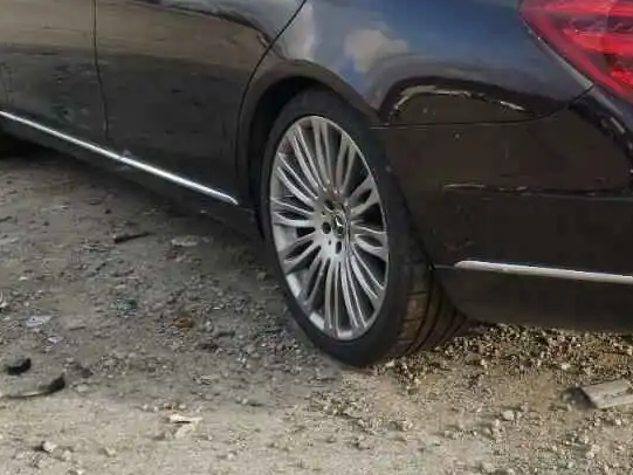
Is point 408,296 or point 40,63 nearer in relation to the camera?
point 408,296

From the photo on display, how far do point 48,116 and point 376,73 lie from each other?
235 centimetres

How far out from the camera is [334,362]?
11.1 feet

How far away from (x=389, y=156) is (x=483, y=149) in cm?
32

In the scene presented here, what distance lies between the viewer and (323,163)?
321 centimetres

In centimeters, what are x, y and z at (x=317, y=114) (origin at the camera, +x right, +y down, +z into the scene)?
(0, -33, 313)

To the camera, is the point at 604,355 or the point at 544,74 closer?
the point at 544,74

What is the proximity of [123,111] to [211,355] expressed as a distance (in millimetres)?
1081

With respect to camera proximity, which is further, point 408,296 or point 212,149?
point 212,149

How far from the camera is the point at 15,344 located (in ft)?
12.2

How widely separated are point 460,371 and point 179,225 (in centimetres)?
176

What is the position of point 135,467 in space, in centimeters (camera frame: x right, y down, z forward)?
(-42, 54, 292)

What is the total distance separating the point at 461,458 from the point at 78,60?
7.71 feet

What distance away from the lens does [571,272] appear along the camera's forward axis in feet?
8.47

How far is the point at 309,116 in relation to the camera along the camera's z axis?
3174 mm

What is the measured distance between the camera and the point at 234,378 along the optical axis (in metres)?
3.36

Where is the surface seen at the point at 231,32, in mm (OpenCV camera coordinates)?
(-246, -591, 3402)

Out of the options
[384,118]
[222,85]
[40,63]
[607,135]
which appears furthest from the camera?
[40,63]

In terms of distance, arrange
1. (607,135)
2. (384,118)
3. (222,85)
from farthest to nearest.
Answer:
(222,85) → (384,118) → (607,135)

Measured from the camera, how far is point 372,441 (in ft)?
9.62

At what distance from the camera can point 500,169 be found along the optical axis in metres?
2.61

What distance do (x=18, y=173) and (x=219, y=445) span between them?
3.00 meters

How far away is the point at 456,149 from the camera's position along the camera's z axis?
2.68 metres
